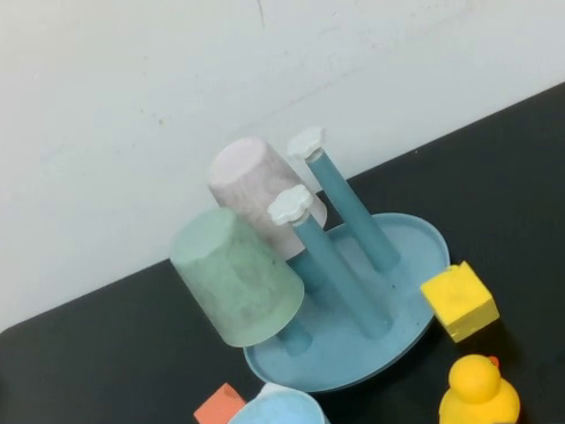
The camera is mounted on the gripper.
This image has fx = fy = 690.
[request] How much is the width of the yellow block at (x=458, y=296)? Use m.
[reply] 0.031 metres
